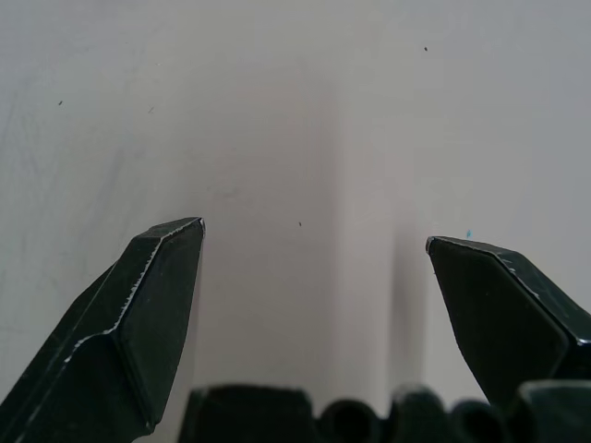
Estimate the distance that separates point [114, 64] and point [259, 281]. [inches] Tell me briefly. The distance separating point [114, 64] and point [259, 281] is roughly 2.9 inches.
how far away is point [18, 208] from the camera in this shot
[inches] Tell me briefly. Measured from the camera, point [18, 208] is 3.6 inches away.
Please give distance of point [170, 233] from point [18, 208]. [inches] Tell me briefly. The segment joining point [170, 233] and point [18, 208] has a length of 1.8 inches.
Depth estimate for point [319, 115], please. [inches] Tell me briefly. From the lens, point [319, 115] is about 4.5 inches away.
